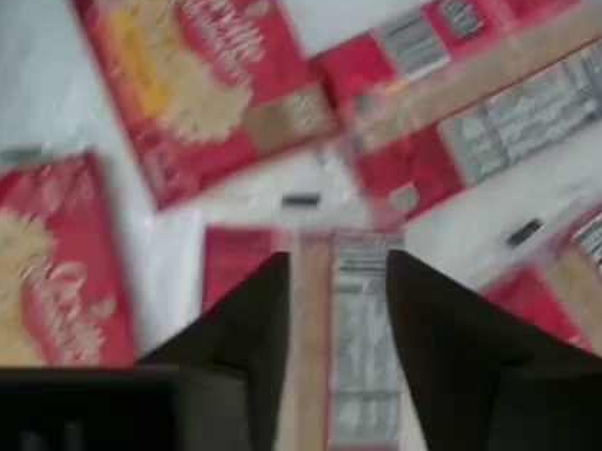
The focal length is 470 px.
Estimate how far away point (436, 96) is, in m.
0.245
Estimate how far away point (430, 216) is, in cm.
25.0
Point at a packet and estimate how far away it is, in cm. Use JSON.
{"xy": [215, 88], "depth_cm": 24.3}
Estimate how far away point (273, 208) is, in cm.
25.0
